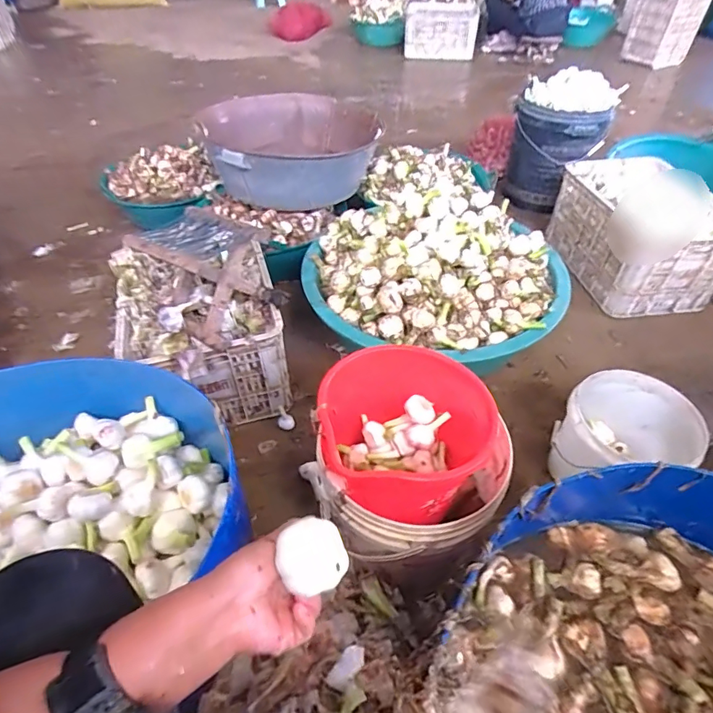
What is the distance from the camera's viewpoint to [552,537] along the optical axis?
73.0 cm

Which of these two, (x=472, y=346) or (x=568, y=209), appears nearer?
(x=472, y=346)

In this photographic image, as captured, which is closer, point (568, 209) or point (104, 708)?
point (104, 708)

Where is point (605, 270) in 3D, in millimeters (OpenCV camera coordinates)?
(825, -284, 1536)

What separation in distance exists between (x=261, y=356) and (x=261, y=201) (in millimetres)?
736

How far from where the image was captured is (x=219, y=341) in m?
1.020

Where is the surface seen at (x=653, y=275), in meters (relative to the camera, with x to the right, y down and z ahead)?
(0.906, -0.246, 1.417)

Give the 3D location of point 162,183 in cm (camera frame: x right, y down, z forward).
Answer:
(-79.4, -71.0, 188.1)

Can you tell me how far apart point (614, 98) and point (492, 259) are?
3.481ft

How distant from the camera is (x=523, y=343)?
1129 mm

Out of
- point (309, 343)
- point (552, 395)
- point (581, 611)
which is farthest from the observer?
point (309, 343)

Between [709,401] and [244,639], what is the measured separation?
1451 millimetres

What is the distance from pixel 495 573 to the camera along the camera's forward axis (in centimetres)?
69.1

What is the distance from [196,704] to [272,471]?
1.933 feet

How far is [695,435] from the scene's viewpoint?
99.0 cm

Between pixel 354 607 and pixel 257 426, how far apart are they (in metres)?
0.579

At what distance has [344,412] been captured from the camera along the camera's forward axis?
2.840 ft

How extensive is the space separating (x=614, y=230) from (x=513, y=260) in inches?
20.03

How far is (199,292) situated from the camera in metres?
1.128

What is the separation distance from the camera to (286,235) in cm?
156.1

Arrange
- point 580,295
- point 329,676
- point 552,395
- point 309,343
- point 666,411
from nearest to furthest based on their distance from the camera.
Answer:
point 329,676, point 666,411, point 552,395, point 309,343, point 580,295

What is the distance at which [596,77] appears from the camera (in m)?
1.709

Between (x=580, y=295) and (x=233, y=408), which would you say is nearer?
(x=233, y=408)
